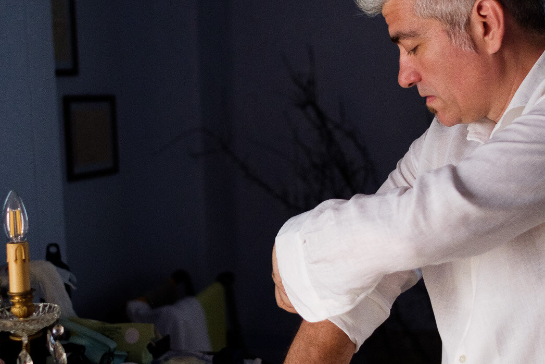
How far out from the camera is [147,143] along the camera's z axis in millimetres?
3961

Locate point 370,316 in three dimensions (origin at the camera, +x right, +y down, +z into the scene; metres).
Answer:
(0.16, 0.22, 1.40)

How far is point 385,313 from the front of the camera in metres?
1.41

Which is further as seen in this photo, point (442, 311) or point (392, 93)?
point (392, 93)

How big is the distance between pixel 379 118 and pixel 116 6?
1330 millimetres

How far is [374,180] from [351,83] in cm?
48

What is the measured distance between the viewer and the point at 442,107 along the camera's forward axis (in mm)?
1407

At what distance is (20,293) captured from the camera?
1.12 metres

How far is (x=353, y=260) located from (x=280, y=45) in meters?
3.12

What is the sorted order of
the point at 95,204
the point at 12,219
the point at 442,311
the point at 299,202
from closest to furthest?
the point at 12,219
the point at 442,311
the point at 95,204
the point at 299,202

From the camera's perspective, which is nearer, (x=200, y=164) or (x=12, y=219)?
(x=12, y=219)

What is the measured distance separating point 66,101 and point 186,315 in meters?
0.96

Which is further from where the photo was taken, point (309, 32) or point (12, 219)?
point (309, 32)

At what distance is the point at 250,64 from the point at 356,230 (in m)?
3.17

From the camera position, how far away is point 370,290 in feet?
3.91

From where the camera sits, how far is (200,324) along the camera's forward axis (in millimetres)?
3287

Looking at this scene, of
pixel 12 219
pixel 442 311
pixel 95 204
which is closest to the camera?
pixel 12 219

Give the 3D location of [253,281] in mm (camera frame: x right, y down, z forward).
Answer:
(-98, 516, 4302)

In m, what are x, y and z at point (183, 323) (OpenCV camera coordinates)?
(-0.34, 0.54, 3.18)

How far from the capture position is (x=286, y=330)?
4.26 m

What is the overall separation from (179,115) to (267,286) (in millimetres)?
973

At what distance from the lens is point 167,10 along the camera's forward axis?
403 centimetres

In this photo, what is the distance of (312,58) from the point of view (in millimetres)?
4112
